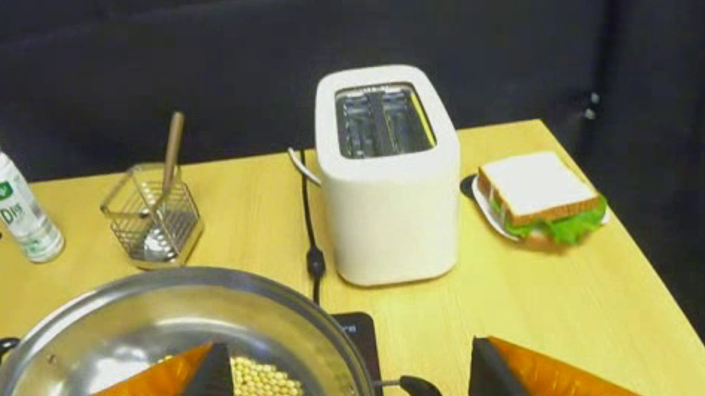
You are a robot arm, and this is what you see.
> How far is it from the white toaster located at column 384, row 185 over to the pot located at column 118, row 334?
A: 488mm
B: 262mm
B
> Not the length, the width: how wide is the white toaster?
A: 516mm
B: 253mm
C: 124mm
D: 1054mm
C
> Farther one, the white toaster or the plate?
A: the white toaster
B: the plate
B
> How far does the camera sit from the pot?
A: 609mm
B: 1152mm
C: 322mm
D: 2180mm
C
